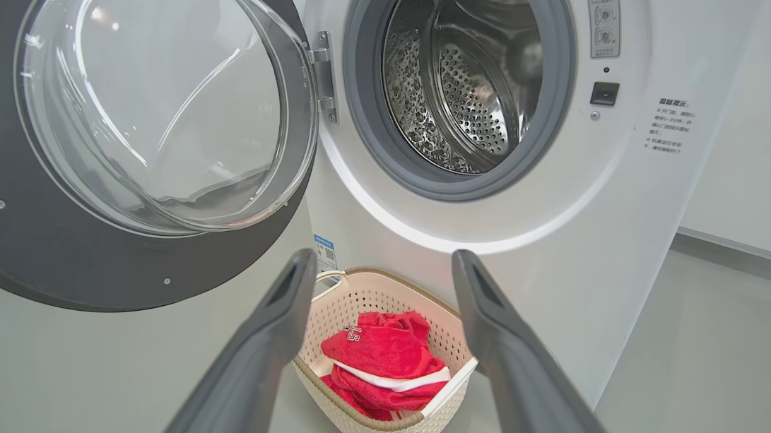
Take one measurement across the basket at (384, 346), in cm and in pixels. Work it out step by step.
True size ≈ 24.3 cm
Endpoints: (339, 428), (418, 288)
Size in the image = √((418 − 339)² + (428 − 288)²) = 161 px
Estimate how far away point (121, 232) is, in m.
0.343
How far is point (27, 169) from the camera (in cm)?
27.2
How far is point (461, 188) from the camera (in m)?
0.484
